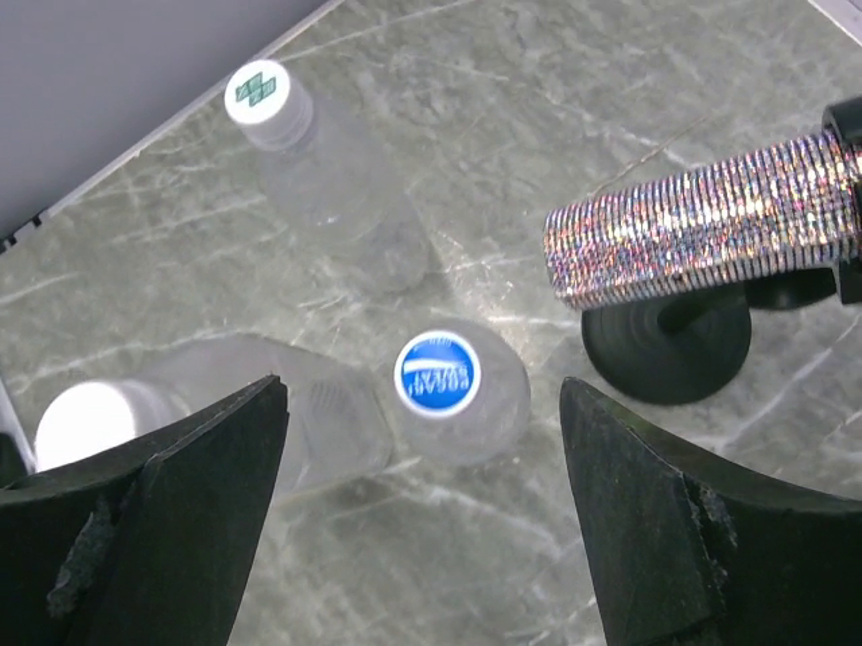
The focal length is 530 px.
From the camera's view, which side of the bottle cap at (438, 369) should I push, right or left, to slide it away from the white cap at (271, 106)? Left
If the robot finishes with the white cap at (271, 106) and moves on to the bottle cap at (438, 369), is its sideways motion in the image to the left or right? Right
